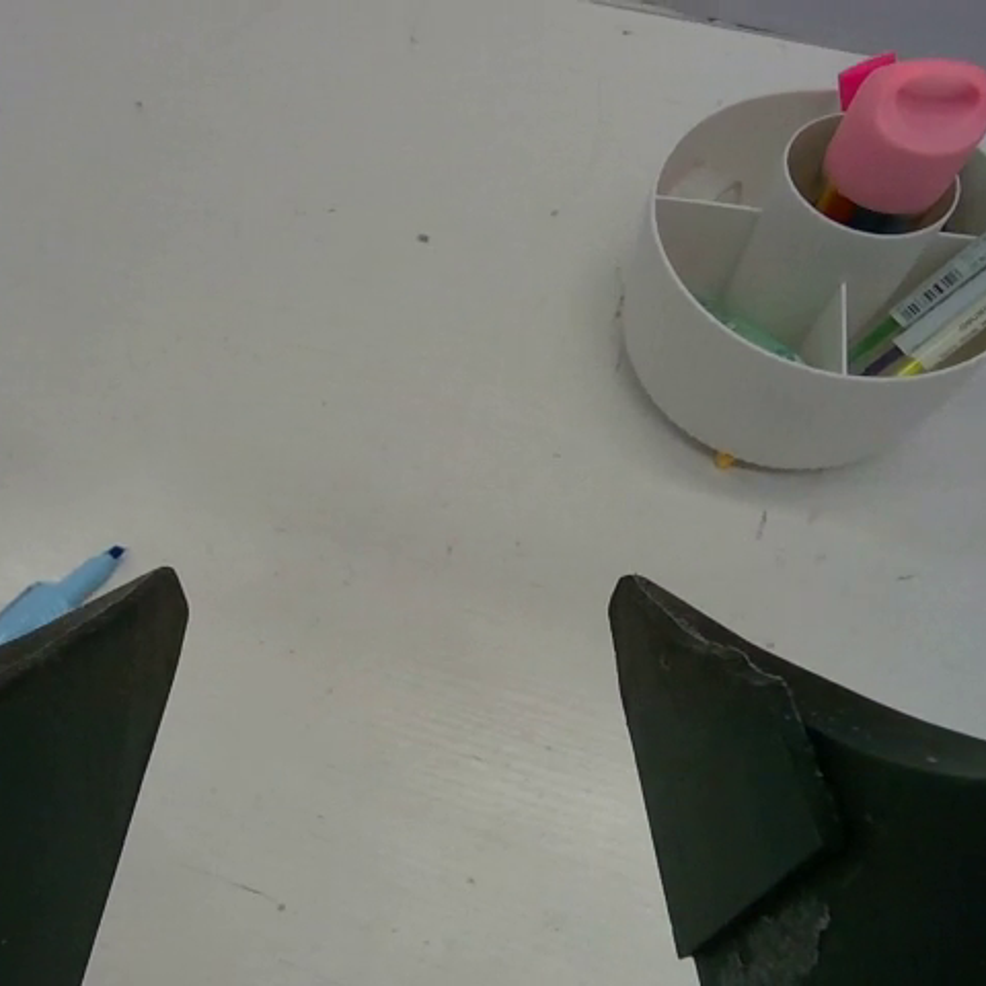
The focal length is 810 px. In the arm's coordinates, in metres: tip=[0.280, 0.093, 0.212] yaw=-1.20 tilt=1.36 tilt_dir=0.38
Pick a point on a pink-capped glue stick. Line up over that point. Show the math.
Pink-capped glue stick: pixel (919, 114)
Where the gripper would land: (438, 767)
Offset right in the picture ≈ 0.159 m
Offset up in the picture ≈ 0.174 m
Picture right, in the arm's axes = (cos(yaw), sin(yaw)) = (cos(-1.20), sin(-1.20)) = (0.362, -0.932)
Picture up, in the arm's axes = (-sin(yaw), cos(yaw)) = (0.932, 0.362)
Move = offset right · picture right + offset up · picture up = 0.159 · (0.362, -0.932) + 0.174 · (0.932, 0.362) = (0.220, -0.085) m
Goal = tip + move = (0.280, 0.093) + (0.220, -0.085) = (0.500, 0.008) m
Distance to move = √(0.220² + (-0.085)²) = 0.236 m
Lined up before the move (within 0.02 m)? 0.236 ≥ 0.02, so no
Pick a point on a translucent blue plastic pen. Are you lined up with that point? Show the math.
Translucent blue plastic pen: pixel (44, 600)
Where the gripper would land: (438, 767)
Offset right in the picture ≈ -0.171 m
Offset up in the picture ≈ 0.067 m
Picture right, in the arm's axes = (cos(yaw), sin(yaw)) = (cos(-1.20), sin(-1.20)) = (0.362, -0.932)
Picture up, in the arm's axes = (-sin(yaw), cos(yaw)) = (0.932, 0.362)
Move = offset right · picture right + offset up · picture up = -0.171 · (0.362, -0.932) + 0.067 · (0.932, 0.362) = (0.001, 0.184) m
Goal = tip + move = (0.280, 0.093) + (0.001, 0.184) = (0.281, 0.277) m
Distance to move = √(0.001² + 0.184²) = 0.184 m
Lined up (within 0.02 m)? 0.184 ≥ 0.02, so no
